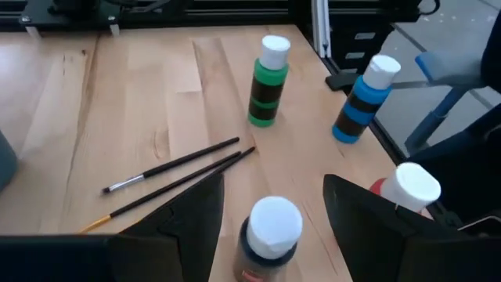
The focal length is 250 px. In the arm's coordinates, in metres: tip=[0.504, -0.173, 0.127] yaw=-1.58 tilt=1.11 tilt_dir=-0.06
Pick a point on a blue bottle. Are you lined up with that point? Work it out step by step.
Blue bottle: pixel (362, 99)
Where the gripper would land if it went straight down: (266, 217)
Offset right in the image ≈ 0.105 m
Offset up in the image ≈ 0.144 m
Image right, in the arm's axes = (cos(yaw), sin(yaw)) = (cos(-1.58), sin(-1.58)) = (-0.009, -1.000)
Image up, in the arm's axes = (-sin(yaw), cos(yaw)) = (1.000, -0.009)
Move = offset right * image right + offset up * image up = 0.105 * (-0.009, -1.000) + 0.144 * (1.000, -0.009) = (0.143, -0.106) m
Goal = tip + move = (0.504, -0.173) + (0.143, -0.106) = (0.647, -0.279) m
Distance to move = sqrt(0.143^2 + (-0.106)^2) = 0.178 m
Lined up (within 0.02 m)? 0.178 >= 0.02, so no
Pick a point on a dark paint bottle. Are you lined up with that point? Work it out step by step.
Dark paint bottle: pixel (268, 240)
Where the gripper would land if it went straight down: (266, 217)
Offset right in the image ≈ 0.000 m
Offset up in the image ≈ -0.011 m
Image right, in the arm's axes = (cos(yaw), sin(yaw)) = (cos(-1.58), sin(-1.58)) = (-0.009, -1.000)
Image up, in the arm's axes = (-sin(yaw), cos(yaw)) = (1.000, -0.009)
Move = offset right * image right + offset up * image up = 0.000 * (-0.009, -1.000) + (-0.011) * (1.000, -0.009) = (-0.011, 0.000) m
Goal = tip + move = (0.504, -0.173) + (-0.011, 0.000) = (0.493, -0.173) m
Distance to move = sqrt((-0.011)^2 + 0.000^2) = 0.011 m
Lined up (within 0.02 m)? 0.011 < 0.02, so yes
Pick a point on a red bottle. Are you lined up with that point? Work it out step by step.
Red bottle: pixel (407, 192)
Where the gripper would land if it went straight down: (266, 217)
Offset right in the image ≈ 0.085 m
Offset up in the image ≈ 0.020 m
Image right, in the arm's axes = (cos(yaw), sin(yaw)) = (cos(-1.58), sin(-1.58)) = (-0.009, -1.000)
Image up, in the arm's axes = (-sin(yaw), cos(yaw)) = (1.000, -0.009)
Move = offset right * image right + offset up * image up = 0.085 * (-0.009, -1.000) + 0.020 * (1.000, -0.009) = (0.019, -0.085) m
Goal = tip + move = (0.504, -0.173) + (0.019, -0.085) = (0.523, -0.258) m
Distance to move = sqrt(0.019^2 + (-0.085)^2) = 0.087 m
Lined up (within 0.02 m)? 0.087 >= 0.02, so no
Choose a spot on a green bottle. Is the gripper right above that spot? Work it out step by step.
Green bottle: pixel (267, 82)
Where the gripper would land if it went straight down: (266, 217)
Offset right in the image ≈ 0.009 m
Offset up in the image ≈ 0.155 m
Image right, in the arm's axes = (cos(yaw), sin(yaw)) = (cos(-1.58), sin(-1.58)) = (-0.009, -1.000)
Image up, in the arm's axes = (-sin(yaw), cos(yaw)) = (1.000, -0.009)
Move = offset right * image right + offset up * image up = 0.009 * (-0.009, -1.000) + 0.155 * (1.000, -0.009) = (0.155, -0.010) m
Goal = tip + move = (0.504, -0.173) + (0.155, -0.010) = (0.659, -0.183) m
Distance to move = sqrt(0.155^2 + (-0.010)^2) = 0.155 m
Lined up (within 0.02 m)? 0.155 >= 0.02, so no
